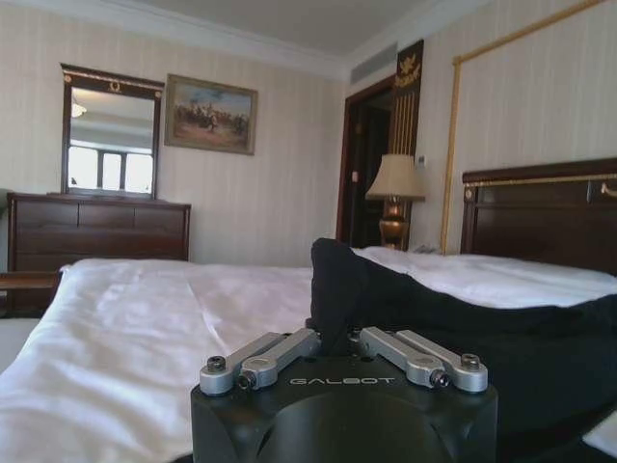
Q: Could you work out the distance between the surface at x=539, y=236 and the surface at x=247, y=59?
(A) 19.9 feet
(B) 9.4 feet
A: B
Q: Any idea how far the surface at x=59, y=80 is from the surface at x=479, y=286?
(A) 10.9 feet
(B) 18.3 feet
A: A
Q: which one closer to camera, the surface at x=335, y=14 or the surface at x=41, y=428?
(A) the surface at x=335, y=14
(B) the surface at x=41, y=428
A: B
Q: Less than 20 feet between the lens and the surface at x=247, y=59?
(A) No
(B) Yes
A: B
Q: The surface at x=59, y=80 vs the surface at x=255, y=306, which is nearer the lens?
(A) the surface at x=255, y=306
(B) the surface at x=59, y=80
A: A
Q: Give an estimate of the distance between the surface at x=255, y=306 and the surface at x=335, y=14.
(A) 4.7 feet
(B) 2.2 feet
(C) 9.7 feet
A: C
